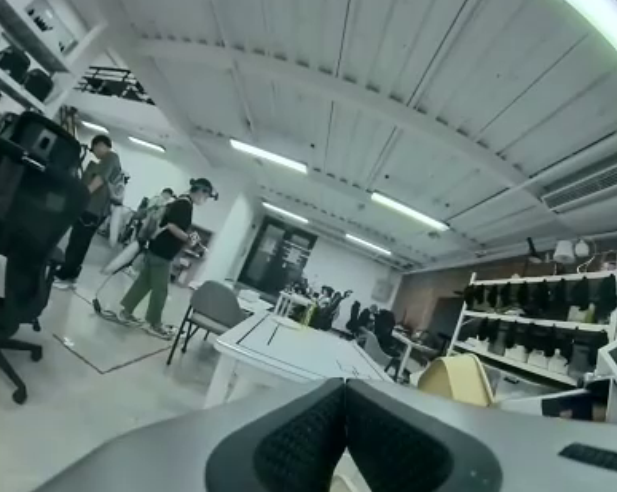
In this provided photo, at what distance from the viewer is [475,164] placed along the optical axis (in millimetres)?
2021

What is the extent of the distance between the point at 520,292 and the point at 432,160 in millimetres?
1827

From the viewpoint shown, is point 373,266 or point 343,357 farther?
point 373,266

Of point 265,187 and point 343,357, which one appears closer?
point 343,357

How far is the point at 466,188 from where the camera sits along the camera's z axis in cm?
275.0

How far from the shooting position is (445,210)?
3.519 m

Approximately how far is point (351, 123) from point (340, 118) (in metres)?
0.145

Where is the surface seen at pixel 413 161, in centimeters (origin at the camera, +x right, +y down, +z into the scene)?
(132.2, -110.9, 281.7)

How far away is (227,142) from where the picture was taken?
13.873 feet

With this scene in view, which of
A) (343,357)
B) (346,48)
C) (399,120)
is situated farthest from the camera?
(399,120)

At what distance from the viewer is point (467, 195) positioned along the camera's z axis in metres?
2.846

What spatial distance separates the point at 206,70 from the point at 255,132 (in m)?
1.197

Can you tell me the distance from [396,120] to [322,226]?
328.6 centimetres

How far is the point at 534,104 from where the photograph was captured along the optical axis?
1.269 meters

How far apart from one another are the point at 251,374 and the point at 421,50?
90.16 inches

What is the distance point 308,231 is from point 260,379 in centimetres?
471.5

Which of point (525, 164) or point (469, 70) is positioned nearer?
point (469, 70)

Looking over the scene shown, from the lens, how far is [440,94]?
5.728ft

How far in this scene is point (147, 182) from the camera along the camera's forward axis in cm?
469.1

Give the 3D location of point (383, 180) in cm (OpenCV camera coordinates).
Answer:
(115.6, -104.5, 359.3)

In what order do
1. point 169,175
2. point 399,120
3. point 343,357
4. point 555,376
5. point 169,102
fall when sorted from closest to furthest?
1. point 343,357
2. point 555,376
3. point 399,120
4. point 169,102
5. point 169,175

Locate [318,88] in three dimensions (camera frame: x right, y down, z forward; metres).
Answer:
(0.055, -1.524, 2.109)

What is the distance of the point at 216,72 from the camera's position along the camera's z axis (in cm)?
262.4
